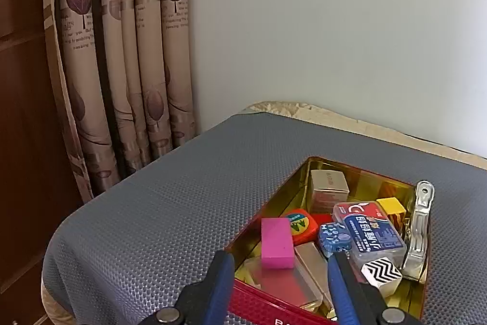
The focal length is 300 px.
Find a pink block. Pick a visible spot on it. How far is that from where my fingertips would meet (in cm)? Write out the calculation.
Where the fingertips would meet: pixel (278, 256), depth ≈ 13.1 cm
Pink block: pixel (278, 254), depth ≈ 26.9 cm
Ahead = object depth − fingertip depth = 26.9 − 13.1 = 13.8 cm
Right of the fingertips ≈ -0.1 cm
Down from the fingertips ≈ 3.5 cm
Distance = √(ahead² + right² + down²) = √(13.8² + (-0.1)² + 3.5²) = 14.2 cm
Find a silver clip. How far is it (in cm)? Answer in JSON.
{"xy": [414, 264], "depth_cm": 27.2}
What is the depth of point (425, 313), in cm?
25.2
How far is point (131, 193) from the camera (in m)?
0.404
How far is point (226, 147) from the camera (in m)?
0.545
